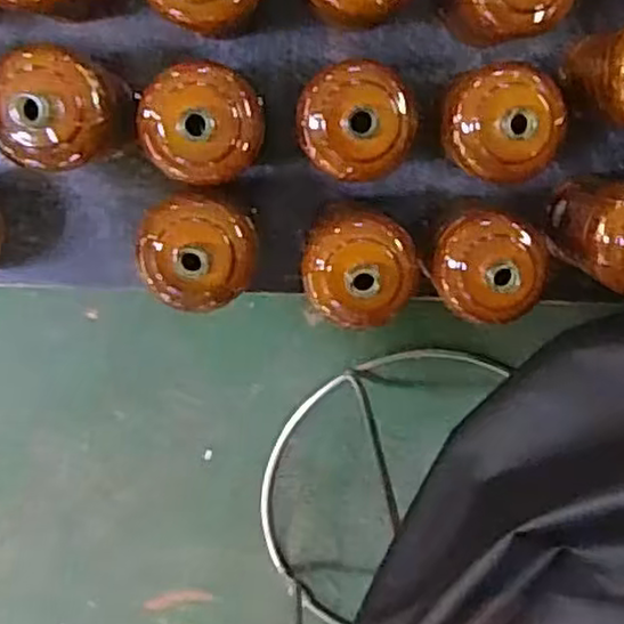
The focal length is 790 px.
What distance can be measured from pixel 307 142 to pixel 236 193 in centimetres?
17.7

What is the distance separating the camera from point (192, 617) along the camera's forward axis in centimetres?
96.8

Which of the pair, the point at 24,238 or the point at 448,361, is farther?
the point at 448,361

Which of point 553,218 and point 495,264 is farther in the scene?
point 553,218

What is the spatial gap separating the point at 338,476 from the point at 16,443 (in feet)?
1.20

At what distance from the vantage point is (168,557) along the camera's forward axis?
3.148 feet

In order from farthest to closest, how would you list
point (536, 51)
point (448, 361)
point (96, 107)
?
point (448, 361), point (536, 51), point (96, 107)

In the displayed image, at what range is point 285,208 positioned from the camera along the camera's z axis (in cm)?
76.5

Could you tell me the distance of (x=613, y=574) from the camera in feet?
1.32

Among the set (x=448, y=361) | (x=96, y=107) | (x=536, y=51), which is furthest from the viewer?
(x=448, y=361)

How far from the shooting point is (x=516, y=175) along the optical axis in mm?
613

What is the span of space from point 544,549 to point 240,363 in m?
0.53

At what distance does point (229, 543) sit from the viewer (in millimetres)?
945

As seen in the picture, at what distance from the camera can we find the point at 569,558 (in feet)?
1.31

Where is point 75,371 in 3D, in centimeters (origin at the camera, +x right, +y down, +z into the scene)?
(-26.0, 6.4, 90.2)

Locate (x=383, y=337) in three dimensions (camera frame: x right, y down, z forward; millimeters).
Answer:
(83, 27, 887)

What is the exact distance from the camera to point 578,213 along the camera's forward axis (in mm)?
673

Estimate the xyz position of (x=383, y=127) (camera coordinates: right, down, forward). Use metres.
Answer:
(0.055, -0.140, 0.585)

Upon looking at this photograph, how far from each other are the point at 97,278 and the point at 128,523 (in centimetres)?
32.5

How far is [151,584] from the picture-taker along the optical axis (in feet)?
3.17

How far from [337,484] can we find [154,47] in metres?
0.53

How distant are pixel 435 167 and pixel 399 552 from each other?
400mm

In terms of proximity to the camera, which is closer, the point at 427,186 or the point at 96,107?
the point at 96,107
